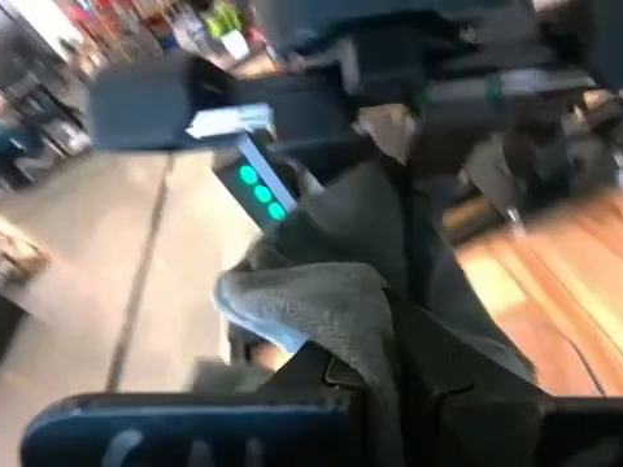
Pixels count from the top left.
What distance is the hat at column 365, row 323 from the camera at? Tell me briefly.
The hat at column 365, row 323 sits 8.2 centimeters from the camera.
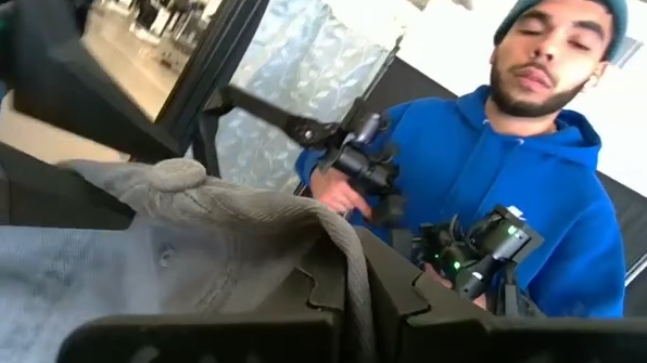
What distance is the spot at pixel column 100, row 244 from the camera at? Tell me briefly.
The spot at pixel column 100, row 244 sits 15.1 centimeters from the camera.
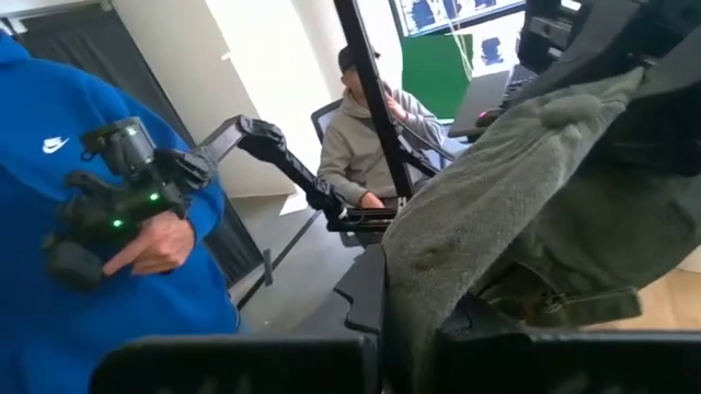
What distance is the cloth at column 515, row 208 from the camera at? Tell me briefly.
The cloth at column 515, row 208 sits 7.8 centimeters from the camera.
